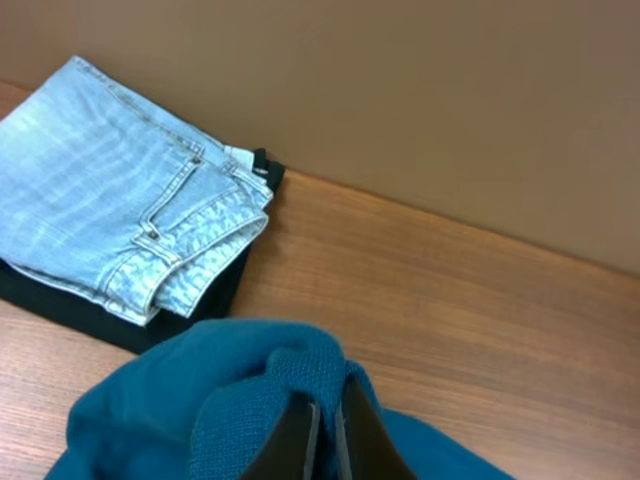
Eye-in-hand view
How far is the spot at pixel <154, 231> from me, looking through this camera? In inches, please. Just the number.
15.8
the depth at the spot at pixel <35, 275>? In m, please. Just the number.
0.383
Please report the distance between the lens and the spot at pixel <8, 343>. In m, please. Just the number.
0.391
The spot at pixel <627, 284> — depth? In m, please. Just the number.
0.632
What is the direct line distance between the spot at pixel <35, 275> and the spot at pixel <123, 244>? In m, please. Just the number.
0.082
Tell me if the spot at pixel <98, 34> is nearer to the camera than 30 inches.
yes
